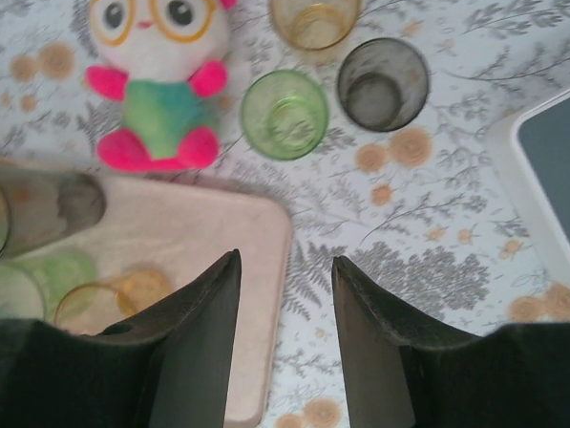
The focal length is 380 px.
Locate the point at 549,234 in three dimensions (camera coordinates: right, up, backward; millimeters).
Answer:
(231, -18, -321)

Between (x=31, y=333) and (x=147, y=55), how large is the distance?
0.328m

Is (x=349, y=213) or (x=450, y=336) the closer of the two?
(x=450, y=336)

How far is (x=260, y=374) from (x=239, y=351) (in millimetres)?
35

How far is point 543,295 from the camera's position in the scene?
37.1 centimetres

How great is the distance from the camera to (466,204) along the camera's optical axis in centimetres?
37.1

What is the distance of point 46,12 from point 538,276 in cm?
58.2

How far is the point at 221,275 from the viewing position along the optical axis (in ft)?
0.376

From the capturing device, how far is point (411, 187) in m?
0.375

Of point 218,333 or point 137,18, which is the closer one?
point 218,333

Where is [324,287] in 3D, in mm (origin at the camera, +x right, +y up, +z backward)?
(42, -78, -398)

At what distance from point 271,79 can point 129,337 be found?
283mm

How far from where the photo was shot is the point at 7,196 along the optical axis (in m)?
0.279

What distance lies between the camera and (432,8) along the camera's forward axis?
0.354 m

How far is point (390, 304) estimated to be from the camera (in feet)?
0.304

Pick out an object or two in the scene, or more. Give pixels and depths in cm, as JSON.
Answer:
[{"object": "tray", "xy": [250, 234], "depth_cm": 39.8}]

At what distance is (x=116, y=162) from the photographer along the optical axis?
1.088 ft

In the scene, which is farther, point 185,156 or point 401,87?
point 401,87
